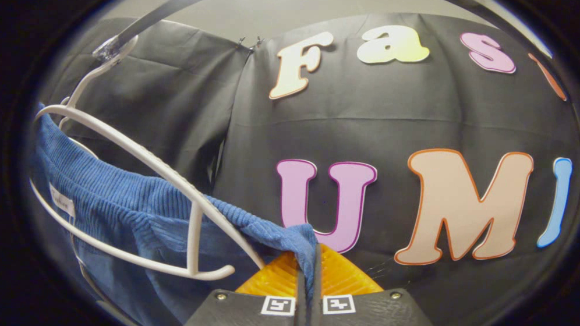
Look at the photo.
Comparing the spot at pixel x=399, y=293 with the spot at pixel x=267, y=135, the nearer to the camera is the spot at pixel x=399, y=293.
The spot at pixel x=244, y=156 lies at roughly 70.6 centimeters from the camera.
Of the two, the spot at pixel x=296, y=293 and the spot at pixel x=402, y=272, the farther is the spot at pixel x=402, y=272.
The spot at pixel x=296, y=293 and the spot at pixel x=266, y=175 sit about 55.5 centimeters from each other.
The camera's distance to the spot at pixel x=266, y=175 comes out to 61.9 centimeters.
